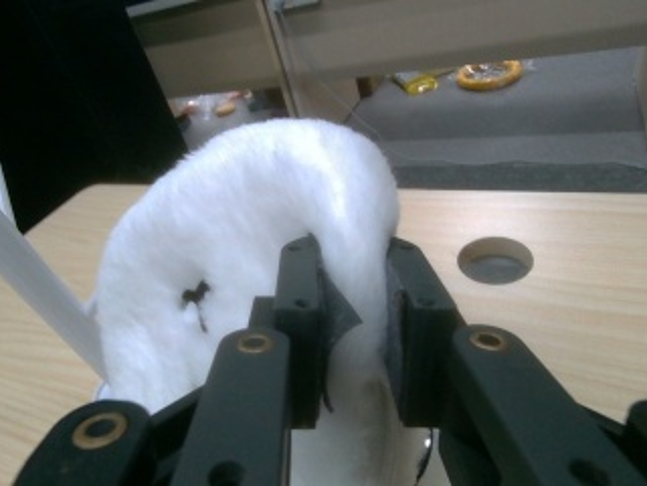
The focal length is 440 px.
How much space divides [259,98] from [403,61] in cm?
126.7

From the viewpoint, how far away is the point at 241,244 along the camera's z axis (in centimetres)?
11.4

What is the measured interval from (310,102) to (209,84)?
0.45 meters

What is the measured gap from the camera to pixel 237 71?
5.761 feet

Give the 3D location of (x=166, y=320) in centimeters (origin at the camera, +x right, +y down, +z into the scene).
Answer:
(-5.5, 2.7, 15.2)

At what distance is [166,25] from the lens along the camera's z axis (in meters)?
1.71

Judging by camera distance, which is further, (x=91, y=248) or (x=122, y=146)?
(x=122, y=146)

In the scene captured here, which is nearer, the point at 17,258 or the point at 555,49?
the point at 17,258

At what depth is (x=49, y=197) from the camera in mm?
1238

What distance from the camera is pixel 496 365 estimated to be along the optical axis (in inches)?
2.55

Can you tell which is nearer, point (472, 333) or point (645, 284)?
point (472, 333)

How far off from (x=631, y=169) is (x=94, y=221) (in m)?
1.48

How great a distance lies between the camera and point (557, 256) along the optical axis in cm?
30.6

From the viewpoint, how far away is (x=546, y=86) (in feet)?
6.17

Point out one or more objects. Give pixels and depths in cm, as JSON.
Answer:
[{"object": "cover", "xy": [233, 244], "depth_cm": 11.6}]

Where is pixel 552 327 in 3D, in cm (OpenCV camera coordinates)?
(13.6, 5.0, 26.5)

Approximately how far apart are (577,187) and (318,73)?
96.3 cm

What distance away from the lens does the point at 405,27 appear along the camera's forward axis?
1.43 metres
